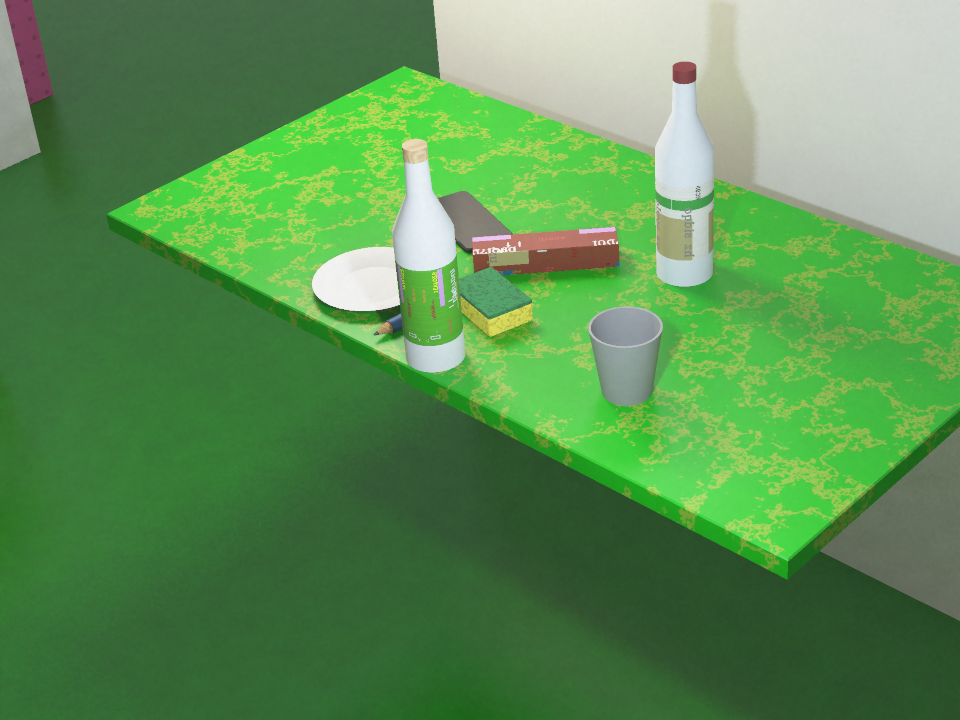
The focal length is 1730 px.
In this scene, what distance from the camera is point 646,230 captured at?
2.428 metres

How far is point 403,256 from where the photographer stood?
2.092m

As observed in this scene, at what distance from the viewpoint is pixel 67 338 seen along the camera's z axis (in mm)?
3591

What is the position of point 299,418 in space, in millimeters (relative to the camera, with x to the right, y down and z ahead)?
(-344, 112, 3303)

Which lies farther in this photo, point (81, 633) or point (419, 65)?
point (419, 65)

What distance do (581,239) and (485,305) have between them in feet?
0.644

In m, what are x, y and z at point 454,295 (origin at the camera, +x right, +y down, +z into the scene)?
(-0.031, -0.079, 2.134)

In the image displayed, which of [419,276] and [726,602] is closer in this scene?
[419,276]

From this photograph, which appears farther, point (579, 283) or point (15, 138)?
point (15, 138)

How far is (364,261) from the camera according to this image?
2.394 meters

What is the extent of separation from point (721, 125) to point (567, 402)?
0.694m

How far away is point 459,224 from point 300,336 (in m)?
1.137

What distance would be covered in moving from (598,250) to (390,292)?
0.286 meters

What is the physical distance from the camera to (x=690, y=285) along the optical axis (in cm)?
230.1

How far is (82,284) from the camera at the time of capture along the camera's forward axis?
12.353 feet

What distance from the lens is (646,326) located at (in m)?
2.097

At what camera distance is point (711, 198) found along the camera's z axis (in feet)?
7.373
